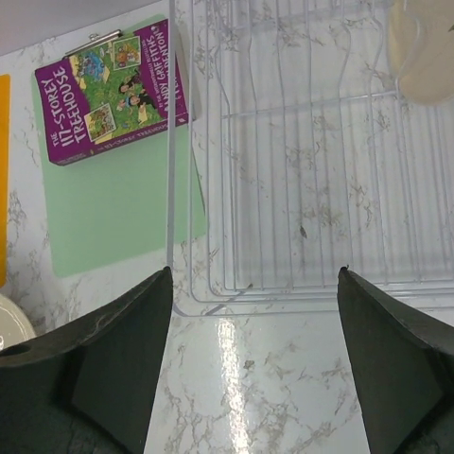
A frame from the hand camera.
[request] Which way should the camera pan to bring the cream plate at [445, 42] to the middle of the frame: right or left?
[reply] right
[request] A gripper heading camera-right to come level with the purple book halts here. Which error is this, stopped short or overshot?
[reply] overshot
